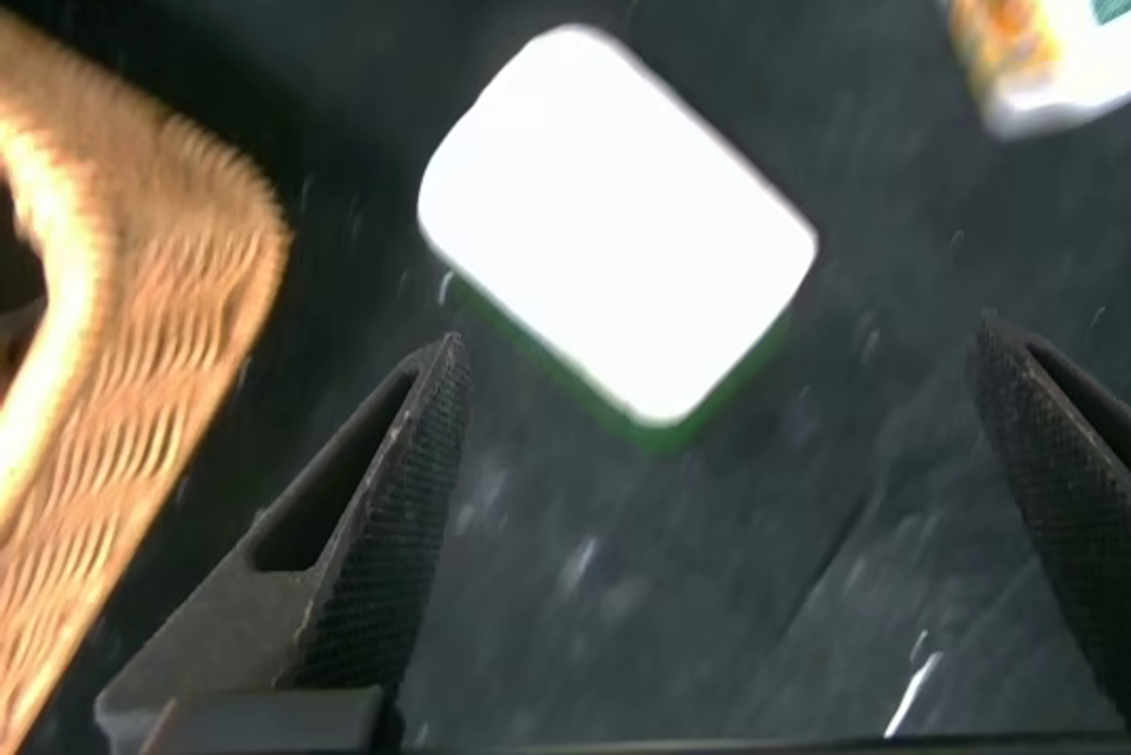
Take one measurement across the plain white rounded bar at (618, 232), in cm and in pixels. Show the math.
Physical span ≈ 9.6 cm
Edge pixels: (477, 96), (755, 363)
Span in pixels = √((755 - 477)² + (363 - 96)²) = 385 px
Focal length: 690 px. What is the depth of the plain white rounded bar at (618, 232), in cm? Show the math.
Depth = focal length × physical span / span in pixels = 690 × 9.6 / 385 = 17.2 cm
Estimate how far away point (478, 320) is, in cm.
18.2
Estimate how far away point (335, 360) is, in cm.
18.2
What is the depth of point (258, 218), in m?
0.166
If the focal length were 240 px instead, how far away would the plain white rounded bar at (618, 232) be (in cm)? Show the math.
Depth = focal length × physical span / span in pixels = 240 × 9.6 / 385 = 6.0 cm
